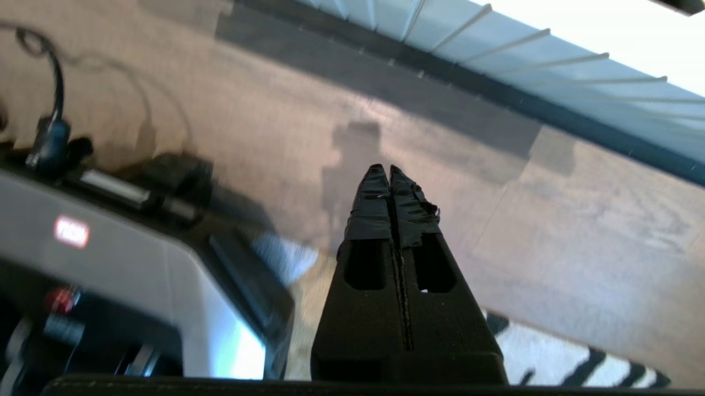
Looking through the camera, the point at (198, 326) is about 364 mm away.
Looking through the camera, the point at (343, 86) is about 524 mm away.
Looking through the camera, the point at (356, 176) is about 564 mm away.
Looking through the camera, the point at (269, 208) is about 589 mm away.
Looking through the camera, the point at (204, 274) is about 345 mm away.
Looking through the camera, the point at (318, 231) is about 593 mm away.
